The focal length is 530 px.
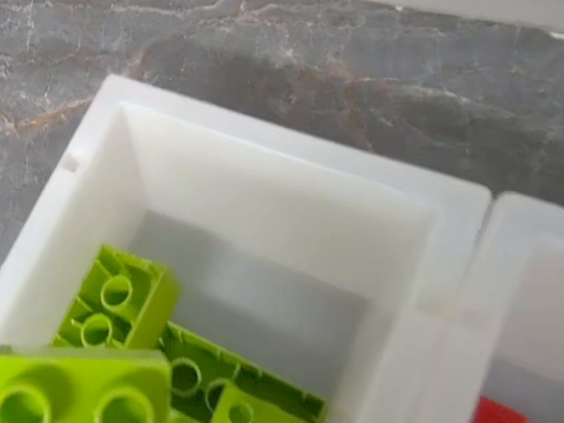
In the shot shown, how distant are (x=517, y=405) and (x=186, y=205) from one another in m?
0.135

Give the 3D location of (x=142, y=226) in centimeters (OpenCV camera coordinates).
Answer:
(-6.2, 0.6, 24.3)

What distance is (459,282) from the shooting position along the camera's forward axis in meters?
0.163

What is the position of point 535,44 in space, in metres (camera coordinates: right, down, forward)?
(0.099, -0.065, 0.299)

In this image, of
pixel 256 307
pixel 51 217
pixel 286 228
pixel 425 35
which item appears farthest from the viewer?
pixel 425 35

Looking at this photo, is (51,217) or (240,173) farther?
(240,173)

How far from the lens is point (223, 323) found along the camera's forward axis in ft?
0.750

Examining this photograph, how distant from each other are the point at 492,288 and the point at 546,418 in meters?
0.088

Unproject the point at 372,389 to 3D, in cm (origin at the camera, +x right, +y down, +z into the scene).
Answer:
(2.1, 4.3, 15.0)

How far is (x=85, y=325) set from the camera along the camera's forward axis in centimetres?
18.6

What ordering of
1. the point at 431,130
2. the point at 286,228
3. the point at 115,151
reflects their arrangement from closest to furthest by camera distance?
the point at 115,151, the point at 286,228, the point at 431,130

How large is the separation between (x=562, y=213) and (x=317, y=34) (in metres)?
0.159

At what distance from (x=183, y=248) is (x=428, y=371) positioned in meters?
0.118

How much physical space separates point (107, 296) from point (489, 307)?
0.117 meters

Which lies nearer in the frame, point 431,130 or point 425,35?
point 431,130

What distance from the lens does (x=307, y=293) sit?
0.776 ft

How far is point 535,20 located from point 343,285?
6.00 inches

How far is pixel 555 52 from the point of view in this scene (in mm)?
297

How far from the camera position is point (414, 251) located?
0.590ft

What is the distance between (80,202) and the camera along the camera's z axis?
173mm

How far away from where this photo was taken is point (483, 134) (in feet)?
0.912

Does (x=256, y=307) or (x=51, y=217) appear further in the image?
(x=256, y=307)

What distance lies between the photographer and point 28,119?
0.878 feet
